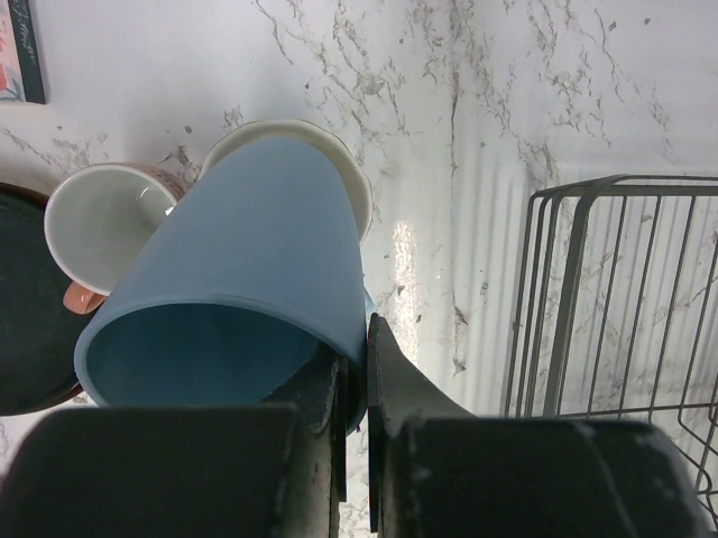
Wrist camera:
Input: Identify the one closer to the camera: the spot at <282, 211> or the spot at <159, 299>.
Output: The spot at <159, 299>.
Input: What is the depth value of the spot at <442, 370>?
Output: 37.0 cm.
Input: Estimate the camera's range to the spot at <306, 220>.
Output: 13.2 cm.
